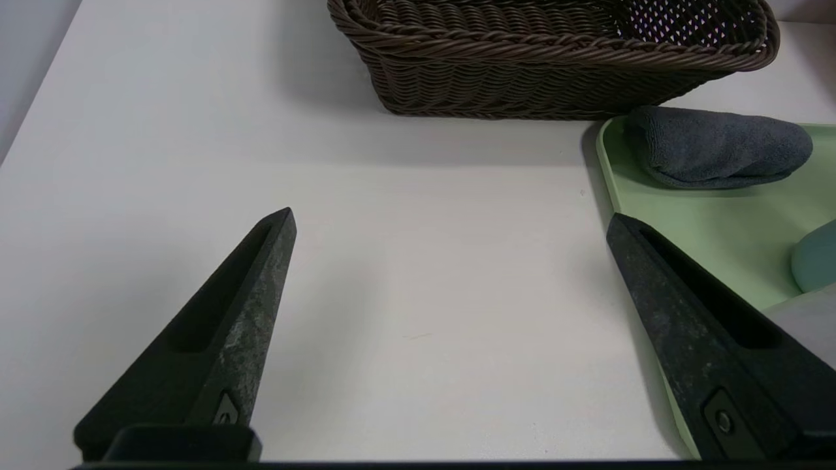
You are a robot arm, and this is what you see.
Which is at a greater distance from the camera, the green tray or the dark brown basket?
Answer:
the green tray
How far does the grey cloth lie from the point of view of this shot (cm)? Roughly is fine.
Answer:
30 cm
What's the grasp width for the grey cloth (cm)? Roughly is fine.
Answer:
6 cm
The dark brown basket seen at <535, 59> from the grey cloth seen at <701, 149>, distance (cm)? Roughly is fine.
Answer:
15 cm
